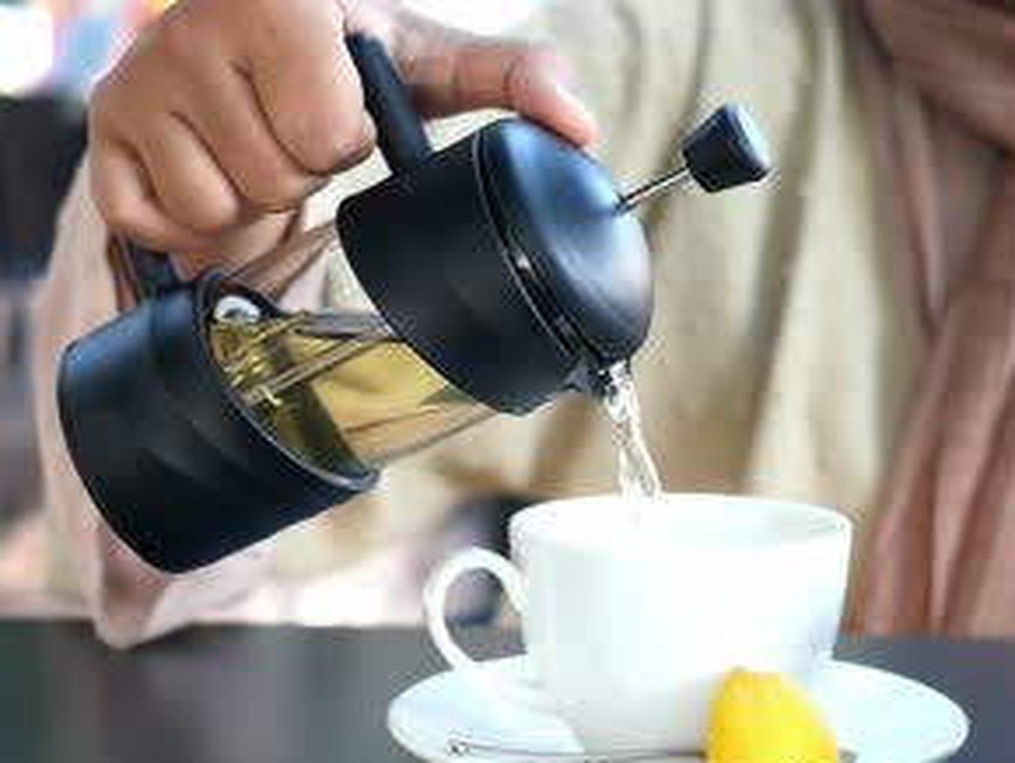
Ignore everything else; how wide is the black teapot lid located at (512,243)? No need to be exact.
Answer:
About 0.07 meters.
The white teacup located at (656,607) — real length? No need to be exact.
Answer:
About 0.11 meters.
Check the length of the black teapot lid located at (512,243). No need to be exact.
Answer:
About 0.11 meters.
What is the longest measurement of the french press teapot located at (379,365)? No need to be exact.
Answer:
About 0.21 meters.
